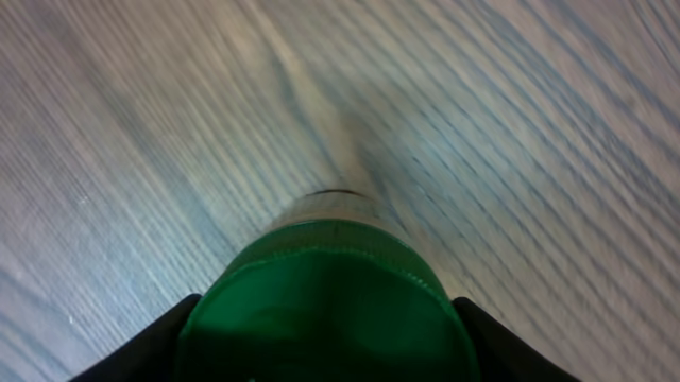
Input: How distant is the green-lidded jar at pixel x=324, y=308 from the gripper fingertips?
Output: 2.7 centimeters
